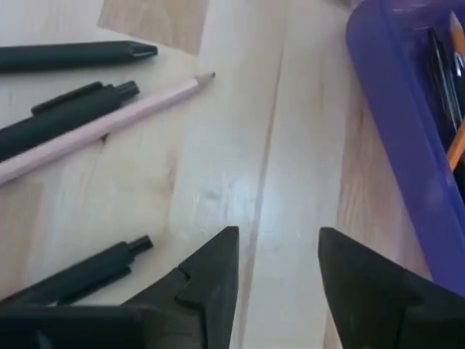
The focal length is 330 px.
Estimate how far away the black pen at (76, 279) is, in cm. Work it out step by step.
Real size: about 1.3 cm
Opposite edges: (70, 267), (84, 296)
Size in pixels = sqrt((84 - 70)^2 + (296 - 267)^2) = 32 px
Depth = focal length * real size / size in pixels = 330 * 1.3 / 32 = 13.4 cm
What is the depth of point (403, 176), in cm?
18.1
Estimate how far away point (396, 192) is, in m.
0.19
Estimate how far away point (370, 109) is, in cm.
19.1
